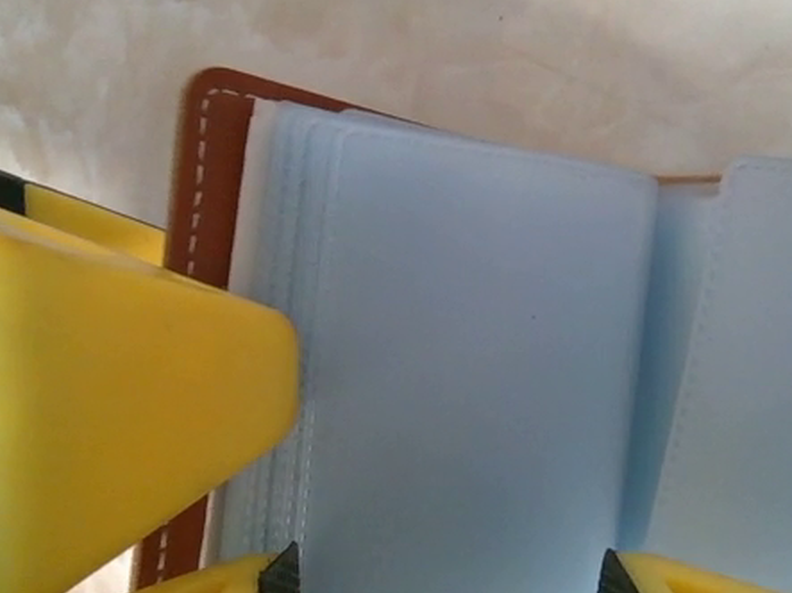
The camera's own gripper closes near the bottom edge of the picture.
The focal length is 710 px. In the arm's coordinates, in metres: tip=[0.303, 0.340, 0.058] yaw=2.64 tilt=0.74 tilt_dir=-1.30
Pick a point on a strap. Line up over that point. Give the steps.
Strap: pixel (732, 511)
Going straight down, the gripper lands at: (497, 561)
Offset right in the picture ≈ 0.029 m
Offset up in the picture ≈ 0.007 m
Picture right, in the arm's axes = (cos(yaw), sin(yaw)) = (cos(2.64), sin(2.64)) = (-0.877, 0.481)
Picture up, in the arm's axes = (-sin(yaw), cos(yaw)) = (-0.481, -0.877)
Move = offset right * picture right + offset up * picture up = 0.029 * (-0.877, 0.481) + 0.007 * (-0.481, -0.877) = (-0.029, 0.008) m
Goal = tip + move = (0.303, 0.340) + (-0.029, 0.008) = (0.274, 0.348) m
Distance to move = sqrt((-0.029)^2 + 0.008^2) = 0.030 m
Lined up to begin with (within 0.02 m)? 0.030 >= 0.02, so no
